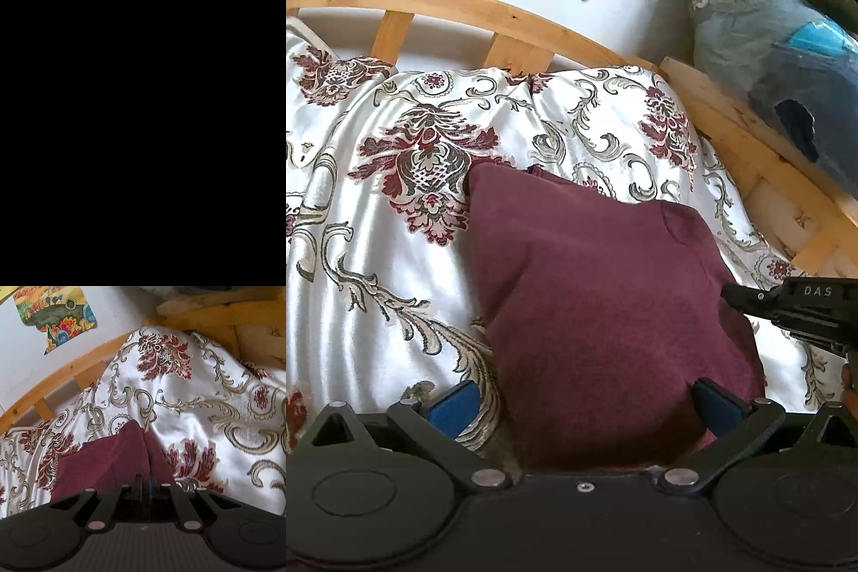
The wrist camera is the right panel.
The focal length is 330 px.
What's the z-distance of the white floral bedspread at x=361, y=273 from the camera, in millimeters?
178 mm.
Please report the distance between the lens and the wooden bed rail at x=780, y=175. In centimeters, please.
47.5 cm.
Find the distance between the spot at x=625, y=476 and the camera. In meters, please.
0.059 m.
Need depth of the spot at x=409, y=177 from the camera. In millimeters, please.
248 mm.
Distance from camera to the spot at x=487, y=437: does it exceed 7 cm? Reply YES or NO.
YES.
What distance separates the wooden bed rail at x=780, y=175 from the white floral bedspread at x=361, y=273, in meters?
0.605 m.
